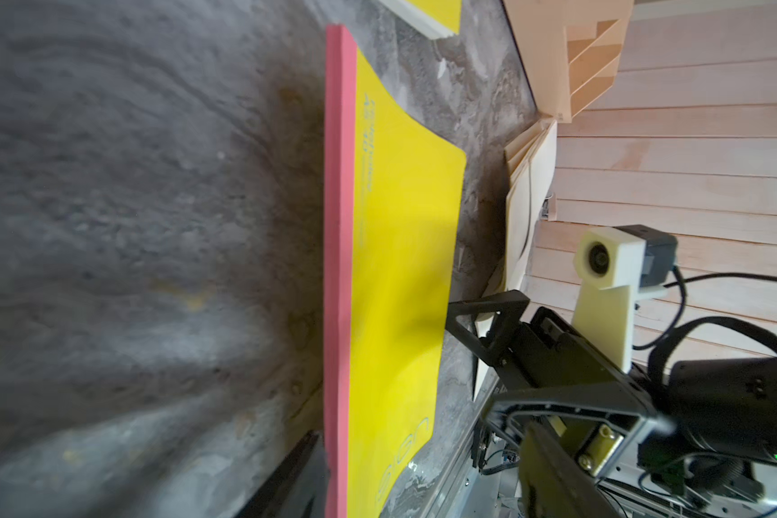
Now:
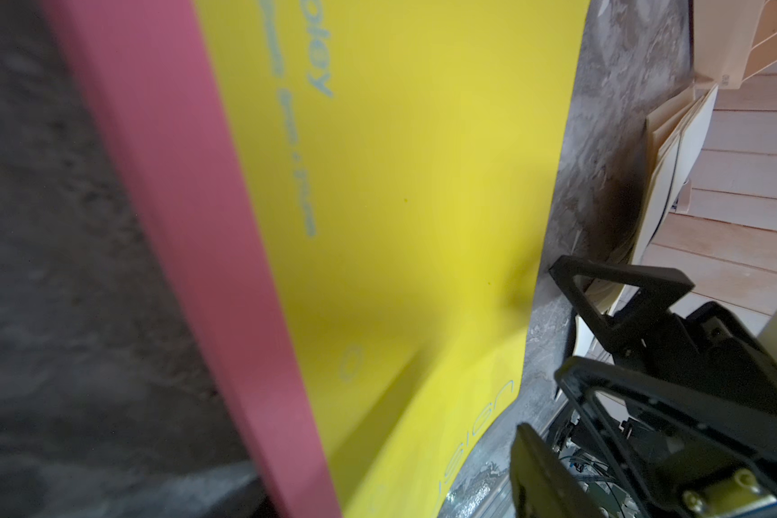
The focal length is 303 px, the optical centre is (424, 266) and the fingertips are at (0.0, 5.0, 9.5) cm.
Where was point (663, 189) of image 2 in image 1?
[523, 206]
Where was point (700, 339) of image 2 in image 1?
[544, 336]
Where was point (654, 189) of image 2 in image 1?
[511, 208]
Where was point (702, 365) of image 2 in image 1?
[554, 358]
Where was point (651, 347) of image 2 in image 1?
[517, 353]
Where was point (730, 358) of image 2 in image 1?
[566, 347]
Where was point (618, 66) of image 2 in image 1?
[467, 113]
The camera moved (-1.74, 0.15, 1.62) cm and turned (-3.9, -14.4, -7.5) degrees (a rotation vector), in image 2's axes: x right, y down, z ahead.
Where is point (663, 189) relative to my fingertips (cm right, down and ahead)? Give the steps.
Same point in image 1: (523, 206)
Lens distortion: small
Corrected for the turn = (523, 206) rotated by (3.9, 14.4, 7.5) degrees = (629, 196)
Shift in x = 629 − 663 = -34 px
Pixels from centre = 629 − 424 = 205 px
Depth = (focal length × move right − pixels from centre × move ahead) ÷ shift = (303 × (-1.74) − 205 × 1.62) ÷ (-34) = (-527.22 − 332.1) ÷ (-34) = -859.32 ÷ (-34) = 25.3 cm
Right of the camera ≈ 20.1 cm
Down from the camera ≈ -6.0 cm
From the fingertips = (right, down, depth) − fingertips = (20.1, -6.0, 25.3) − (0.0, 5.0, 9.5) = (20.1, -11.0, 15.8) cm
Between the fingers? no
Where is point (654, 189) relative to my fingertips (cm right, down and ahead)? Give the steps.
Same point in image 1: (511, 208)
Lens distortion: small
Corrected for the turn = (511, 208) rotated by (3.9, 14.4, 7.5) degrees = (614, 197)
Shift in x = 614 − 654 = -40 px
Pixels from centre = 614 − 424 = 190 px
Depth = (focal length × move right − pixels from centre × move ahead) ÷ shift = (303 × (-1.74) − 190 × 1.62) ÷ (-40) = (-527.22 − 307.8) ÷ (-40) = -835.02 ÷ (-40) = 20.9 cm
Right of the camera ≈ 16.0 cm
Down from the camera ≈ -5.0 cm
From the fingertips = (right, down, depth) − fingertips = (16.0, -5.0, 20.9) − (0.0, 5.0, 9.5) = (16.0, -10.0, 11.4) cm
Between the fingers? no
